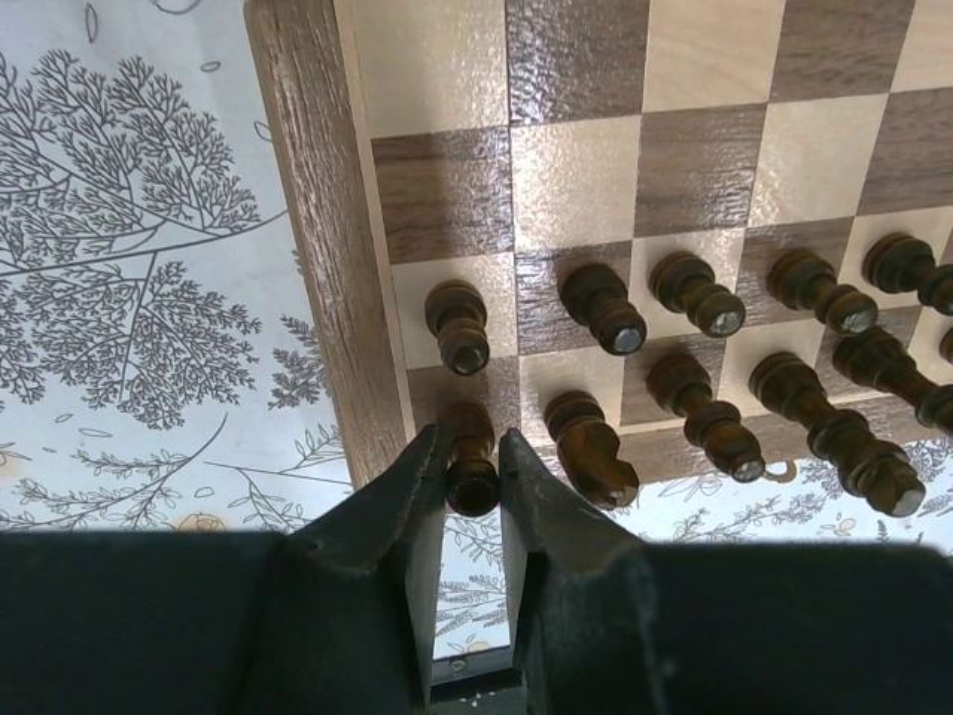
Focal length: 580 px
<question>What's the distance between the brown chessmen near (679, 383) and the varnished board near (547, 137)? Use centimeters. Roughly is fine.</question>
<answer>8 centimeters</answer>
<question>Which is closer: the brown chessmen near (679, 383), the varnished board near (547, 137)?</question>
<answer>the varnished board</answer>
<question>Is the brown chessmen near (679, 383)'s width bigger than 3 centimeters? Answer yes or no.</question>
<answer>no</answer>
